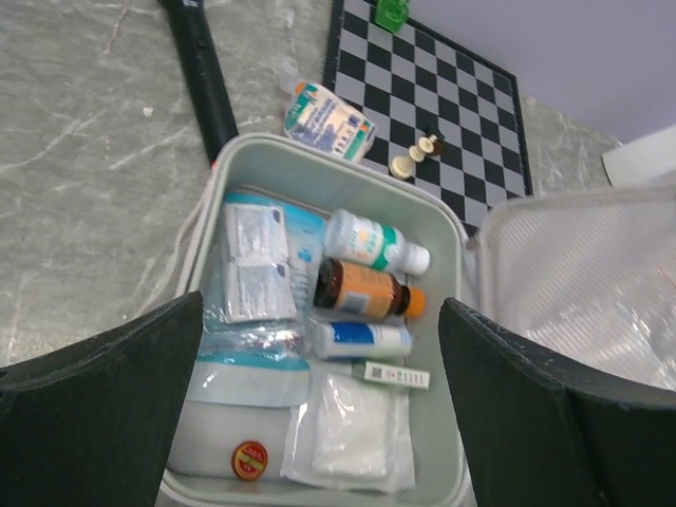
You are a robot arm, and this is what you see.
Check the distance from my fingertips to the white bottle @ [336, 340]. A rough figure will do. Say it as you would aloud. seven inches
